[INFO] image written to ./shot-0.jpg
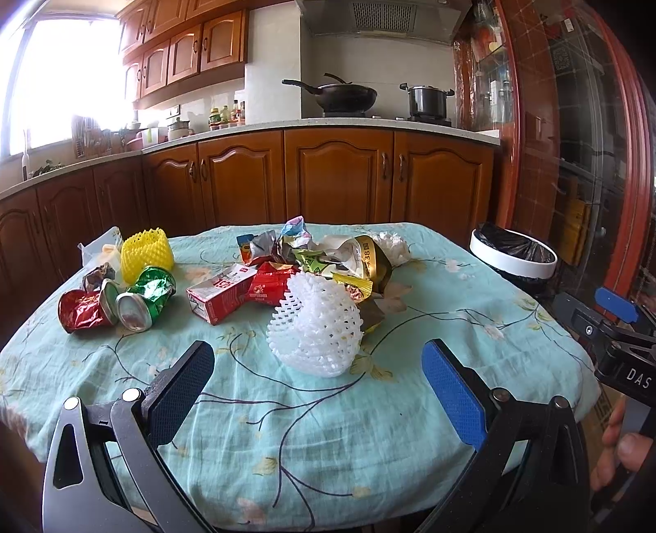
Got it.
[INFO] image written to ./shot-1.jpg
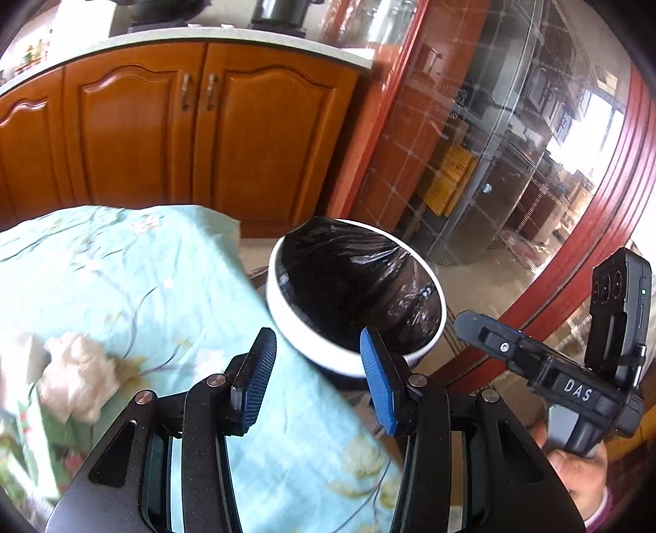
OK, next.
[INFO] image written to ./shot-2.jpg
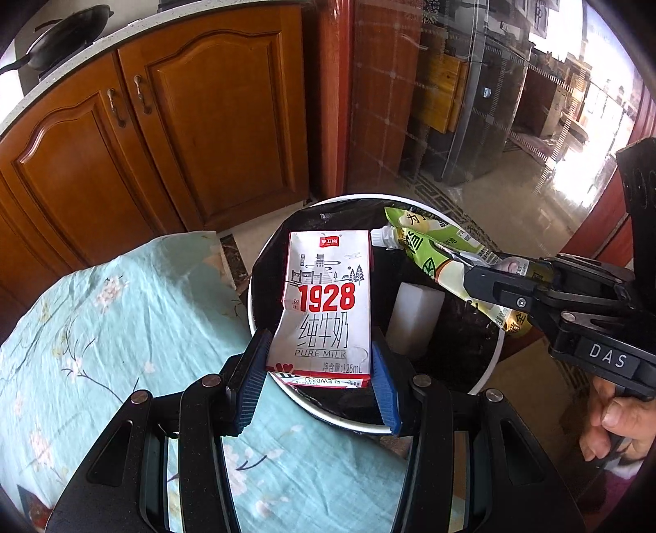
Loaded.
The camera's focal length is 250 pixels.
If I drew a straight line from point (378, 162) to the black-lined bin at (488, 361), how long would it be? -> 53.0 cm
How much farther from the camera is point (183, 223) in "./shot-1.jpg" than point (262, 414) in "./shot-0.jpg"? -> 13.2 cm
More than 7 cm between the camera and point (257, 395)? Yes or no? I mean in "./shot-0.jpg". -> Yes
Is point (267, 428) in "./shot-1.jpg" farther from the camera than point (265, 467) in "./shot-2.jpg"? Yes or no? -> Yes
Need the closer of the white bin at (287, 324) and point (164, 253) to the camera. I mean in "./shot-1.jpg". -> The white bin at (287, 324)
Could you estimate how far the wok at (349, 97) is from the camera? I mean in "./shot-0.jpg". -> 98.9 cm
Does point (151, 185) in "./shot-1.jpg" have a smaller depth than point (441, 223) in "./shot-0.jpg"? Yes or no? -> Yes
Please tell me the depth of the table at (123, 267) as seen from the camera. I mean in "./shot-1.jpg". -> 22.0 cm
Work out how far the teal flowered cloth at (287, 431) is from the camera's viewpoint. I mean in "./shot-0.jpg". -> 14.7 cm
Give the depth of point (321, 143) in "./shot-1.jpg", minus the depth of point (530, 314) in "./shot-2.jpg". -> 65.7 cm
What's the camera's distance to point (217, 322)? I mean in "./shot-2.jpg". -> 19.6 cm
